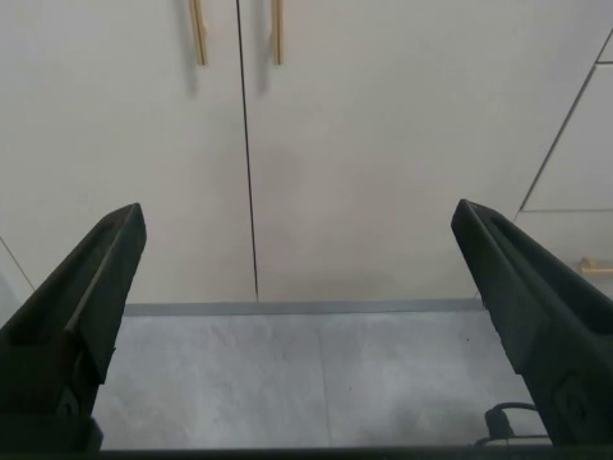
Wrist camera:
Q1. What is the depth value of the surface at (3,314)? Measure in metres.
A1. 0.675 m

Q2. What is the depth value of the surface at (162,245)? Measure in metres.
A2. 0.643 m

Q3. What is the depth value of the surface at (146,267)? Measure in metres.
A3. 0.675 m

